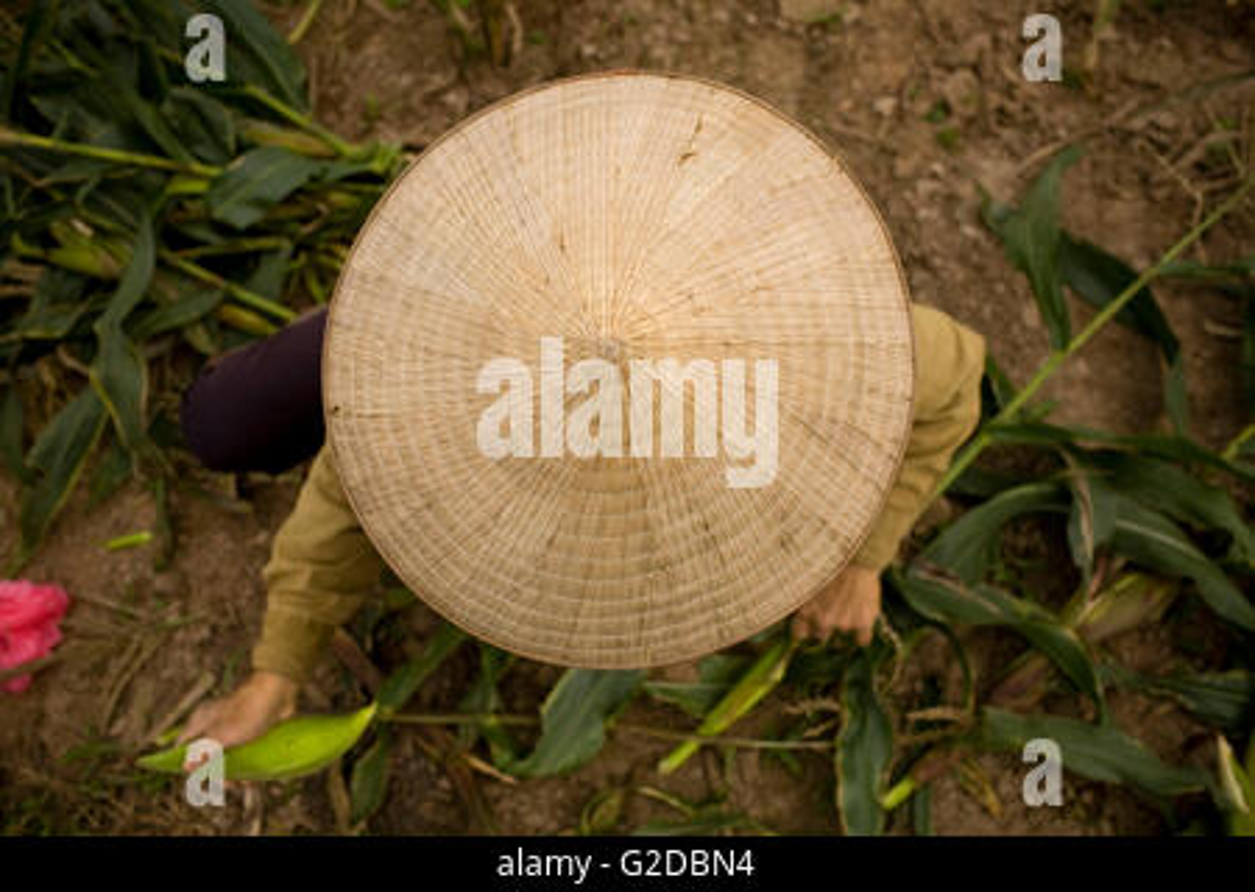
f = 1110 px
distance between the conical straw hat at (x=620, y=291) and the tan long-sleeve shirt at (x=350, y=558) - 0.4 m
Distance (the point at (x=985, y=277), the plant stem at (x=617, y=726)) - 0.7 m
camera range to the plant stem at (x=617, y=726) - 1.2 m
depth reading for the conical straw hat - 0.7 m
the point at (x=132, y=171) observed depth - 1.2 m
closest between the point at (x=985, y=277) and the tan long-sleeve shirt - the tan long-sleeve shirt
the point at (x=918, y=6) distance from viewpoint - 1.3 m
